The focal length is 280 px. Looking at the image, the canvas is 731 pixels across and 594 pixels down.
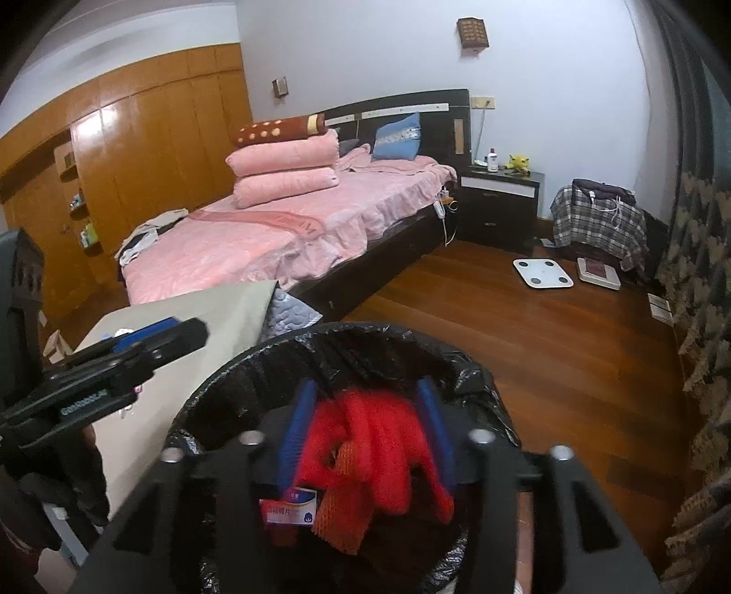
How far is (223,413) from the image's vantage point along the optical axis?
297 mm

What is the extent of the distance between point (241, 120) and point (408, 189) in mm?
2973

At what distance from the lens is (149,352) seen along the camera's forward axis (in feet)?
0.381

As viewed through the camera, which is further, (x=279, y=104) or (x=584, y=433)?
(x=279, y=104)

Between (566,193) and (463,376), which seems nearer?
(463,376)

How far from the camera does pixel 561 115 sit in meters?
1.085

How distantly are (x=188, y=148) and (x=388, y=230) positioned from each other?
9.561 ft

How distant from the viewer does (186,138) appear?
2320 mm

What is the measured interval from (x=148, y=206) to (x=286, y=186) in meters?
2.321

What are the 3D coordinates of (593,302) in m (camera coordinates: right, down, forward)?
(1.118, -0.049, 1.043)

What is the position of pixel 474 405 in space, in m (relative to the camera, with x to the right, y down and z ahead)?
(0.093, 0.080, 0.220)

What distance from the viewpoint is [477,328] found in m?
1.062

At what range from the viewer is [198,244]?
3.351ft

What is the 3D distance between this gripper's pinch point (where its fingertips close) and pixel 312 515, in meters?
0.296

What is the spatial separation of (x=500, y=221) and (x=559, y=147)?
69.9 cm

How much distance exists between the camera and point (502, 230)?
4.871 ft

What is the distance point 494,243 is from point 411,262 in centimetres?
56.5

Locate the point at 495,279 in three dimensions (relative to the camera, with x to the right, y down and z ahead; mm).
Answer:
(658, -164, 1316)

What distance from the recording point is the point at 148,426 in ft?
0.869

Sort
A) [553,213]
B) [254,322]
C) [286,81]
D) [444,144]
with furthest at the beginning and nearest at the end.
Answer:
1. [286,81]
2. [444,144]
3. [553,213]
4. [254,322]

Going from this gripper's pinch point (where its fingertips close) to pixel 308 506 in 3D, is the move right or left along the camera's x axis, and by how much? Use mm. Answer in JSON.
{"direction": "left", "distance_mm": 78}

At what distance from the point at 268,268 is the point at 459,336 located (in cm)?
74.1

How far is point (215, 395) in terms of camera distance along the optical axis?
0.965 ft

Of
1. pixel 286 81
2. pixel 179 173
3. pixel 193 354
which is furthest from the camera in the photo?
pixel 179 173

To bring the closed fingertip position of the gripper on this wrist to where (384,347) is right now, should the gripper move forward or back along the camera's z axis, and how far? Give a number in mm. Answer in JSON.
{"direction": "forward", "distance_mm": 204}

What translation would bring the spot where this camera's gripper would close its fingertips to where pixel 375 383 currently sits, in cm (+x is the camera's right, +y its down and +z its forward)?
(1.1, 5.5, 22.2)

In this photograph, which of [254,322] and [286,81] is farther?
[286,81]
